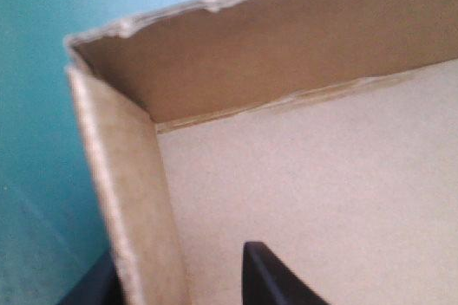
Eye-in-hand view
Using the gripper's own axes, the move from the fingertips to the box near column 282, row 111 is 4.0 centimeters right, 3.0 centimeters up and 6.9 centimeters forward.
